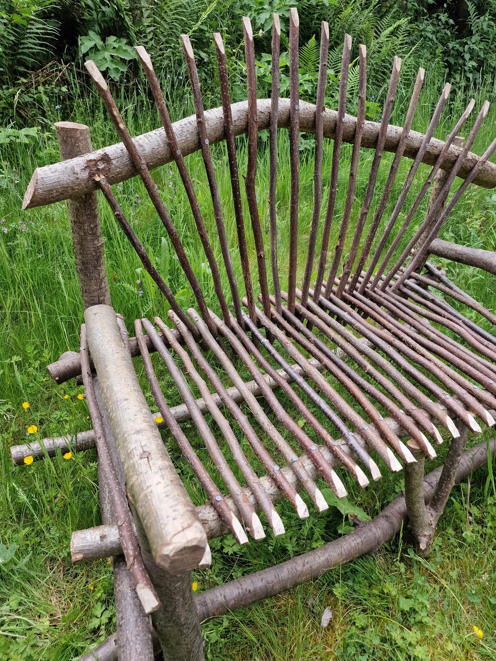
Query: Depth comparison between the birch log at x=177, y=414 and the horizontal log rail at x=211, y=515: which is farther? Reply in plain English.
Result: The birch log, by depth.
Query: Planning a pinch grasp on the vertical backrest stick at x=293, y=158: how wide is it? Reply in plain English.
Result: The vertical backrest stick at x=293, y=158: about 0.6 inches.
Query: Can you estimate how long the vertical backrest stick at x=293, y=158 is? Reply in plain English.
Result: About 24.7 inches, I think.
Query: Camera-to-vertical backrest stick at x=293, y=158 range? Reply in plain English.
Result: 49.3 inches from the camera.
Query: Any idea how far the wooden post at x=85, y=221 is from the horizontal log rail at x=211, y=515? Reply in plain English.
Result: 23.1 inches
